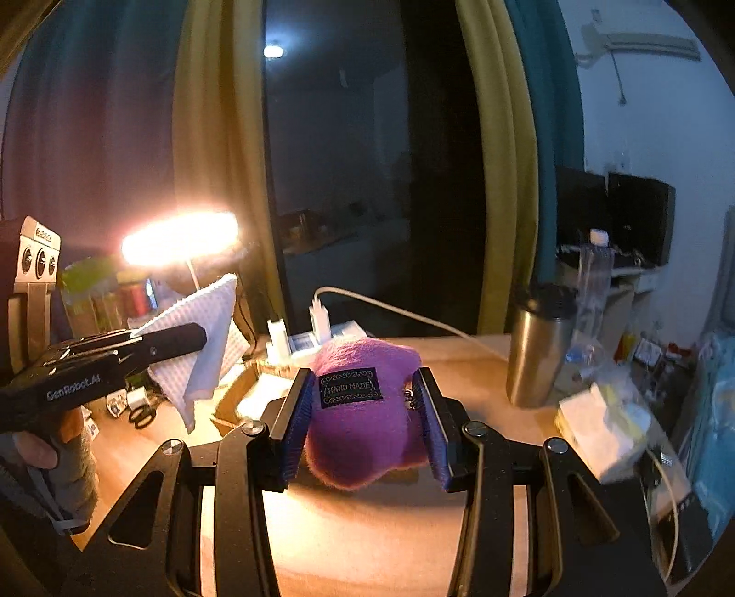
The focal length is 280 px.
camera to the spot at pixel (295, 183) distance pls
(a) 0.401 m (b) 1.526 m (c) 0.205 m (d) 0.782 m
d

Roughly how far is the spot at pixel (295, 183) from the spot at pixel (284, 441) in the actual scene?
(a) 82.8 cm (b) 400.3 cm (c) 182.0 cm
a

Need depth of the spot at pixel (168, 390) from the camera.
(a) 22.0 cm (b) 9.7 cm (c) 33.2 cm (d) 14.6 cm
d

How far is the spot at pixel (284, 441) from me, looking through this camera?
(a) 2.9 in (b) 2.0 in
a

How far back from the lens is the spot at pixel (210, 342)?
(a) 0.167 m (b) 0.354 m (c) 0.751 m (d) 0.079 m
a

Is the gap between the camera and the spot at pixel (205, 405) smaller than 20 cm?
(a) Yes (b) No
b

